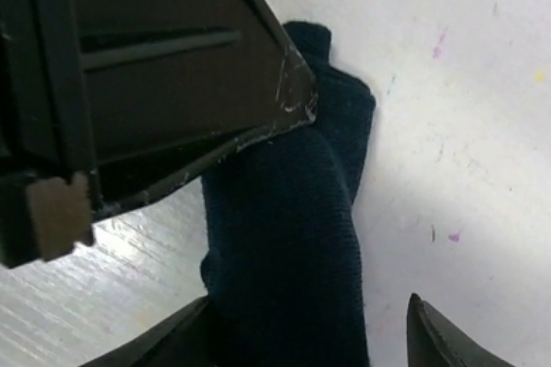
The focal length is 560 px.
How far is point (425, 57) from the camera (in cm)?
16.1
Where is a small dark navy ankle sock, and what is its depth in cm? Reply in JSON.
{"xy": [280, 268], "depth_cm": 13.8}
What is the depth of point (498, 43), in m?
0.162
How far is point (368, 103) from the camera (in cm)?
15.7
